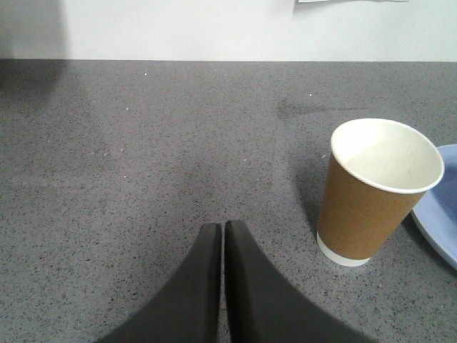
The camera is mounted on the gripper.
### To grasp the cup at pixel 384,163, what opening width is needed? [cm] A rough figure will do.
around 8 cm

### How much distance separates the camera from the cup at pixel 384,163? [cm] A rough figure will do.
around 33 cm

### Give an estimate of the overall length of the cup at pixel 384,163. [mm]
around 138 mm

